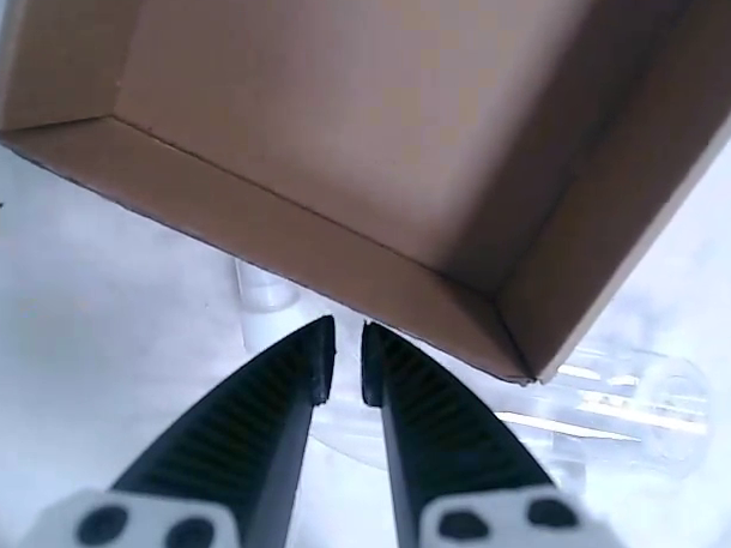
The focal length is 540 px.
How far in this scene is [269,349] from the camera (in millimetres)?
127

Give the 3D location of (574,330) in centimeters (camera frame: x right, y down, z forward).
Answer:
(5.3, 1.4, 13.7)

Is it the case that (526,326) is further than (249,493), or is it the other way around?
(526,326)

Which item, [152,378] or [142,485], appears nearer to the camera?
[142,485]

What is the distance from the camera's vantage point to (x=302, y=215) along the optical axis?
177 millimetres

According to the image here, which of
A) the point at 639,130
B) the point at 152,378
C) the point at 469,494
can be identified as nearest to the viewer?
the point at 469,494

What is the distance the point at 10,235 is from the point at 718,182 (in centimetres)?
24.2

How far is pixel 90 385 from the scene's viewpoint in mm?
211

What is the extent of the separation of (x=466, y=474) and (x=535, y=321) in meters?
0.079

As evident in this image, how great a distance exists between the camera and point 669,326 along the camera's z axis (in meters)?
0.195

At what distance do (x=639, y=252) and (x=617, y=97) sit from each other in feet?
0.210

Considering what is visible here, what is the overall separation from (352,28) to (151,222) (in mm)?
93

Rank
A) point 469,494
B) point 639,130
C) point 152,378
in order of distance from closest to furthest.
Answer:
1. point 469,494
2. point 639,130
3. point 152,378

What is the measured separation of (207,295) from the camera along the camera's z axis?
197 millimetres

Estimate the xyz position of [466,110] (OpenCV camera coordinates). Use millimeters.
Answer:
(32, -51, 171)

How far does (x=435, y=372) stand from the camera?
0.119m

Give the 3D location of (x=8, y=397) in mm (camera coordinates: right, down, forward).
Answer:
(-140, 49, 214)

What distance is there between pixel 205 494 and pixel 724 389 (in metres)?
0.202

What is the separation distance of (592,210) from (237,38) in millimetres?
118

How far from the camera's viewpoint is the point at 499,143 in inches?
6.84

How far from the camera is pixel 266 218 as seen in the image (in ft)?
0.533

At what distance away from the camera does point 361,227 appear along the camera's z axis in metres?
0.185
